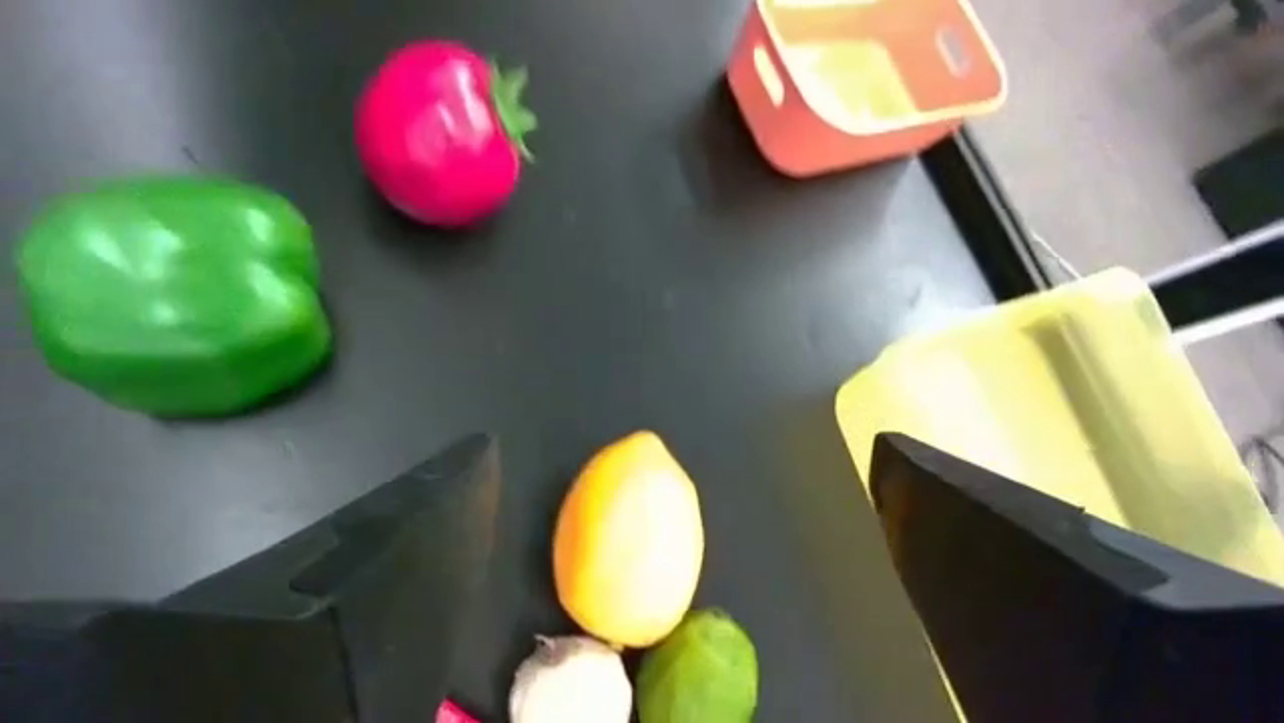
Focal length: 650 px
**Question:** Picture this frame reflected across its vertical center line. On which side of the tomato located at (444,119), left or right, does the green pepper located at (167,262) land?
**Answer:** Right.

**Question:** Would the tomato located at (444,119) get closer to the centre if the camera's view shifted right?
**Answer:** No.

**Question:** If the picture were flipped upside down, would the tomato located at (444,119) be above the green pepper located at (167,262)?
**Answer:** No.

